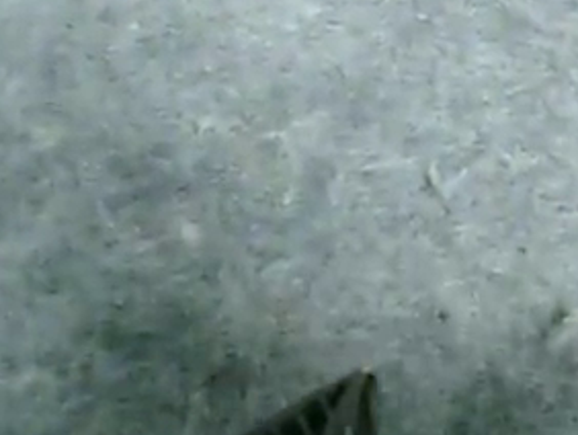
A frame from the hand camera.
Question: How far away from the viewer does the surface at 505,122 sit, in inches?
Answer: Approximately 8.3 inches.

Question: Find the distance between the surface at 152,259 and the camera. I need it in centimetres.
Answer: The camera is 19.2 centimetres from the surface at 152,259.

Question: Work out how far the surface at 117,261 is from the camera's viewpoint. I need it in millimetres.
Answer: That's 192 millimetres.

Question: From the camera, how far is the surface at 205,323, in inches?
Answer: Around 7.3 inches.

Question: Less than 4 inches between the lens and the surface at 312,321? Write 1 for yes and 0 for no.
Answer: 0

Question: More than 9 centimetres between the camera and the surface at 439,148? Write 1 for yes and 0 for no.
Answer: 1

